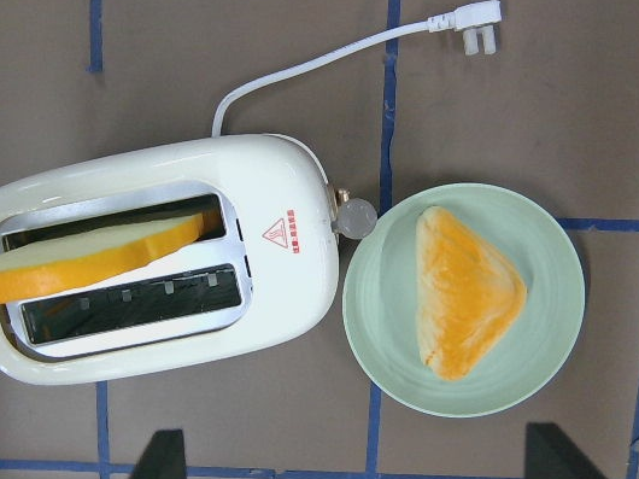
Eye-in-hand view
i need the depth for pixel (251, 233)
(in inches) The distance from the camera to pixel (251, 233) comes out to 12.4 inches.
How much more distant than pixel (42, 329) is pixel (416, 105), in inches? Seen from the camera, pixel (416, 105) lies further off than pixel (42, 329) by about 4.8 inches.
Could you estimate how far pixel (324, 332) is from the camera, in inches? From where the picture was taken, pixel (324, 332) is about 19.2 inches away.
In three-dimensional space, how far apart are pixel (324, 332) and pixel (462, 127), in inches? The 3D distance between pixel (324, 332) and pixel (462, 127) comes to 8.2 inches.
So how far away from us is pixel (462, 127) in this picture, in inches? The distance from the camera to pixel (462, 127) is 18.1 inches.
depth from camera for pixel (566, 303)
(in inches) Pixel (566, 303) sits 18.5 inches from the camera.
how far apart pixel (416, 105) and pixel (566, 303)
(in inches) The straight-line distance between pixel (416, 105) and pixel (566, 303) is 8.2 inches.
